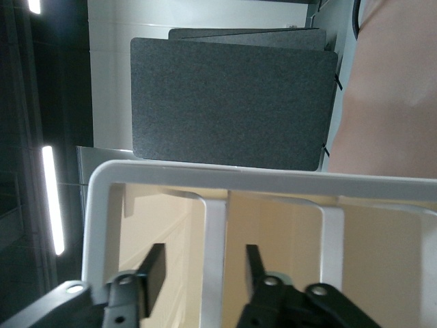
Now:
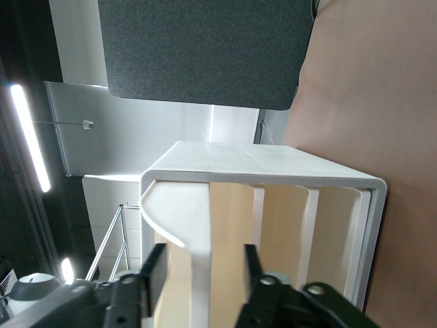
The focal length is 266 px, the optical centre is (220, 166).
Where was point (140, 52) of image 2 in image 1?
[165, 115]
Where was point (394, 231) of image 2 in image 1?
out of view
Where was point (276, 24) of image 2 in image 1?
[298, 88]
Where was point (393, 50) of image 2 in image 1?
out of view
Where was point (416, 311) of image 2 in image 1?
out of view
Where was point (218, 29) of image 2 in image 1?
[241, 94]
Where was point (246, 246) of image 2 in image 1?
on the gripper
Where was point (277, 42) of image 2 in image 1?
[300, 105]
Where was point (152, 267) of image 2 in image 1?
on the gripper
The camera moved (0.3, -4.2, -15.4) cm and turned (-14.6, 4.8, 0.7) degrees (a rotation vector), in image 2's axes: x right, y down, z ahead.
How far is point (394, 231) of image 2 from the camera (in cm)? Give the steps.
In image 1: out of view, so can't triangulate
Depth ≈ 30.6 cm
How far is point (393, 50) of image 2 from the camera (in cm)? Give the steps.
In image 1: out of view, so can't triangulate
Depth ≈ 33.0 cm
